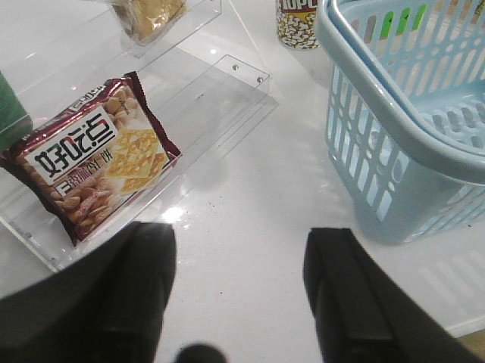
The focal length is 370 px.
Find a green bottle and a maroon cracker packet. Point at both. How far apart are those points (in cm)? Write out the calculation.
Green bottle: pixel (16, 122), depth ~ 33.3 cm
Maroon cracker packet: pixel (104, 150), depth ~ 36.1 cm
Difference across the image ~ 7.2 cm
Depth difference = 36.1 - 33.3 = 2.8 cm
Straight-line distance = sqrt(difference across the image**2 + depth difference**2) = sqrt(7.2**2 + 2.8**2) = 7.7 cm
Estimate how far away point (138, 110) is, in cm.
37.9
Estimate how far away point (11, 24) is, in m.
0.65
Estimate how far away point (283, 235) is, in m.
0.40
